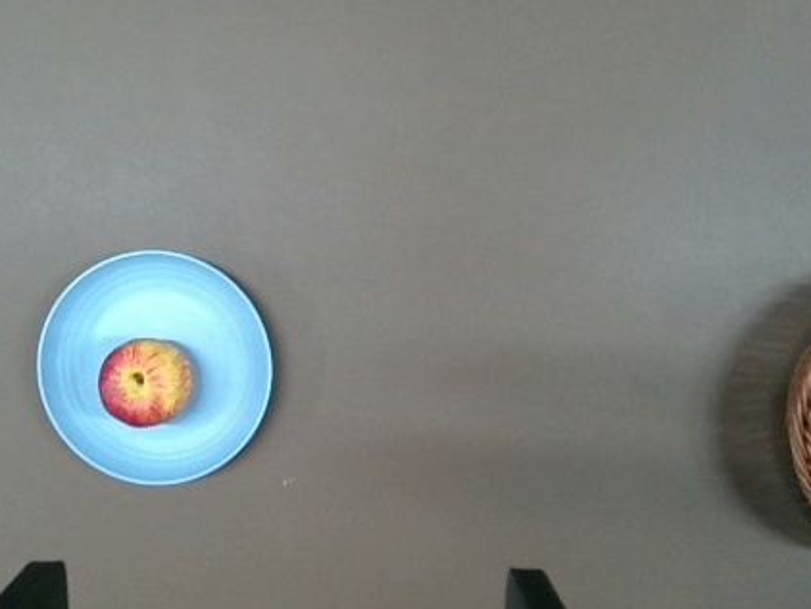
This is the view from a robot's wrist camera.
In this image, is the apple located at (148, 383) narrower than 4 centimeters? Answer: no
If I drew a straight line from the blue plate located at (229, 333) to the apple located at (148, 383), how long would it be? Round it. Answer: 9 centimeters
